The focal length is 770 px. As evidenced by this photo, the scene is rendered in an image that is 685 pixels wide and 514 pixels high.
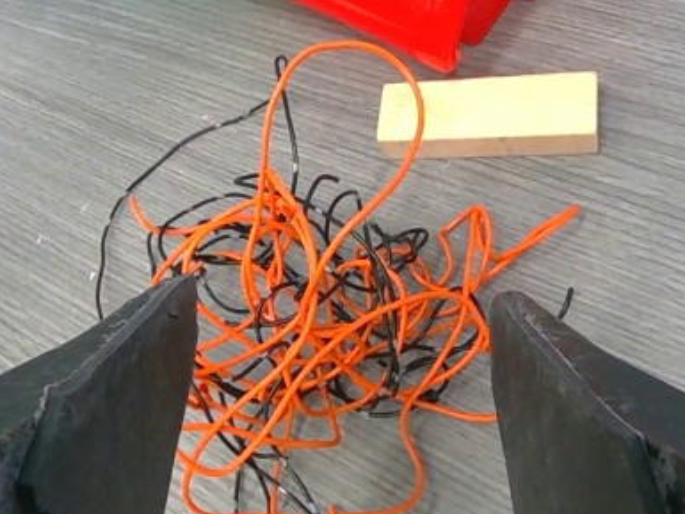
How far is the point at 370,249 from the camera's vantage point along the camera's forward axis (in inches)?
8.73

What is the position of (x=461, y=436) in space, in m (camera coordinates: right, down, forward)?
(0.037, 0.055, 0.238)

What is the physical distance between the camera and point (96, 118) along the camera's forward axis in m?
0.336

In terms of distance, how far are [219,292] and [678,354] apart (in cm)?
15.6

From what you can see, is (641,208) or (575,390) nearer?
(575,390)

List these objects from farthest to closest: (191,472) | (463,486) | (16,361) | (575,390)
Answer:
(16,361) → (191,472) → (463,486) → (575,390)

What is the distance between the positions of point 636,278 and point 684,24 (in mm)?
97

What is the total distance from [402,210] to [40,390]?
0.631ft

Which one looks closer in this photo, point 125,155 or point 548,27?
point 548,27

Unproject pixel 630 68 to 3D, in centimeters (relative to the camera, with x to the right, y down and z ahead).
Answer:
(10.1, -6.6, 26.4)

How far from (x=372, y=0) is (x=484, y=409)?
5.66 inches

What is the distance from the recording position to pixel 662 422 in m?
0.082

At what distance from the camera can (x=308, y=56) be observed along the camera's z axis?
312 millimetres

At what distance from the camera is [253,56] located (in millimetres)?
322

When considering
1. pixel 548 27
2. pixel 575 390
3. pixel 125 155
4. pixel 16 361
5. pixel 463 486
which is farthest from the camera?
pixel 125 155

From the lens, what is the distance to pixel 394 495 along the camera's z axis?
238 mm

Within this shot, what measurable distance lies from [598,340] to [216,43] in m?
0.202

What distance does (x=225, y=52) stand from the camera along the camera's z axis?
1.073 feet

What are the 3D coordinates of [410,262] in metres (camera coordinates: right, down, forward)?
(0.023, 0.001, 0.258)

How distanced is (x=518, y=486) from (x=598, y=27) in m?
0.205

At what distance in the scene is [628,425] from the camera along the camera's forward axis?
8.0cm

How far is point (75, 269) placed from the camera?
309mm

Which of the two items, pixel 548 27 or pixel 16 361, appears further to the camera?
pixel 16 361
